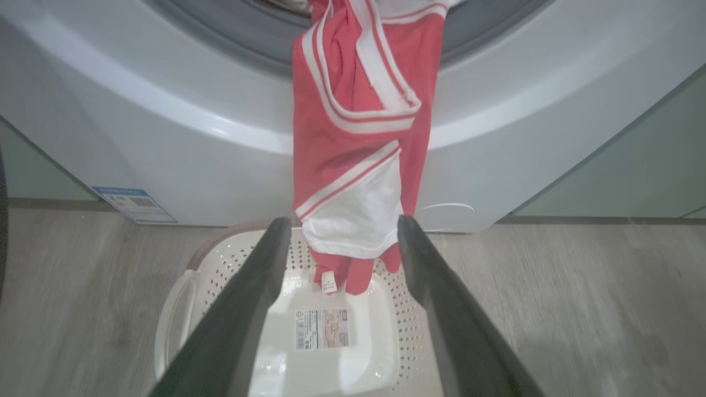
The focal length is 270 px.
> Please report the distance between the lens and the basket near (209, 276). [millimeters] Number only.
349
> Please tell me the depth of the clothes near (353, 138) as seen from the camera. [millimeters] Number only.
209
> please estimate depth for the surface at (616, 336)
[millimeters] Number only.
497
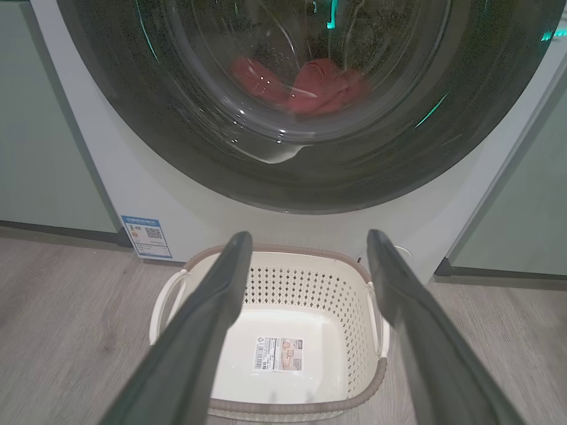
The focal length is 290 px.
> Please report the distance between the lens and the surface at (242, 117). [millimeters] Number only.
422
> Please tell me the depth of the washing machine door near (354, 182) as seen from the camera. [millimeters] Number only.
401
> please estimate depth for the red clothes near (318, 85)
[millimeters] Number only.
442
